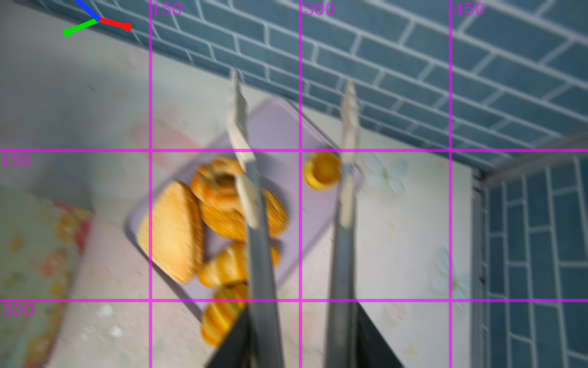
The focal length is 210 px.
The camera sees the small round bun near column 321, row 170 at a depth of 37.7 centimeters.
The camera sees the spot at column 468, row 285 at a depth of 42.3 centimeters.
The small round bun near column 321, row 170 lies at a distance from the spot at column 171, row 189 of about 24.4 centimeters.
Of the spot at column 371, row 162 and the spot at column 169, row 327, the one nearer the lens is the spot at column 169, row 327.
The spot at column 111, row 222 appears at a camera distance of 35.3 centimeters.
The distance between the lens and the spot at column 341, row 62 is 37.0 centimeters.
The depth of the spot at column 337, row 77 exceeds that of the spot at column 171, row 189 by 8.8 centimeters.
